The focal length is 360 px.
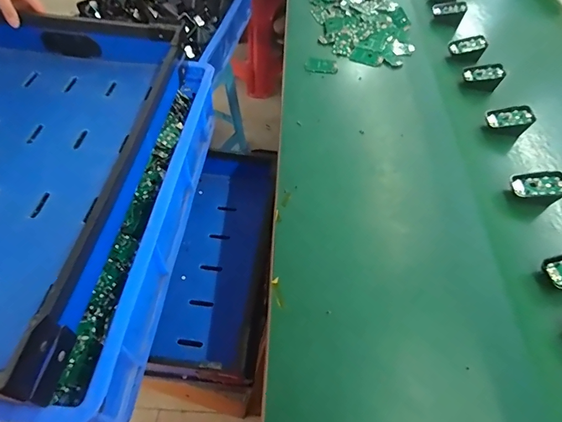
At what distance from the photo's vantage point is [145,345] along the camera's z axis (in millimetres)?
523

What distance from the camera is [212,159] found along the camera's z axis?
2.781 feet

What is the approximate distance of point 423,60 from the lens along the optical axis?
744 millimetres

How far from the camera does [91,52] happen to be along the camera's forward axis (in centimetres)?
70.6

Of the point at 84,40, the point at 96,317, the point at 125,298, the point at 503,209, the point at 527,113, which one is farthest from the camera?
the point at 84,40

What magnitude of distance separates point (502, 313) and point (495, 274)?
0.058 m

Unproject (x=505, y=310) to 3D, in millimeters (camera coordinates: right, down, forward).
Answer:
(305, 135, 491)

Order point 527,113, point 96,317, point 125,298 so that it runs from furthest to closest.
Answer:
point 527,113, point 96,317, point 125,298

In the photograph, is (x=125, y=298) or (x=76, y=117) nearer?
(x=125, y=298)

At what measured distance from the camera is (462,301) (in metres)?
0.542

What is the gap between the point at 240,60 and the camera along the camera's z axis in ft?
5.457

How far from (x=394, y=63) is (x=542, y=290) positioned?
0.487 meters

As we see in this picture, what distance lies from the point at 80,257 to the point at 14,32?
0.554 meters

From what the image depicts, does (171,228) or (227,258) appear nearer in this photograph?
(171,228)

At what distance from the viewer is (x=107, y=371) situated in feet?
1.244

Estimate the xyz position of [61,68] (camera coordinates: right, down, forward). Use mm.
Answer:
(-423, -275, 689)

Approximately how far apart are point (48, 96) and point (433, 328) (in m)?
0.763

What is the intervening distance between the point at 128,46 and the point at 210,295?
50.2 cm

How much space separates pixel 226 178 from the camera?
841 millimetres

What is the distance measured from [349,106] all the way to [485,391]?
480mm

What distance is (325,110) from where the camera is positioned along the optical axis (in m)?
0.650

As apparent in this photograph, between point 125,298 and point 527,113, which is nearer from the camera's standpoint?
point 125,298

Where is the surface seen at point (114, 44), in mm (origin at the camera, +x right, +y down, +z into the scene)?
(-323, -324, 696)
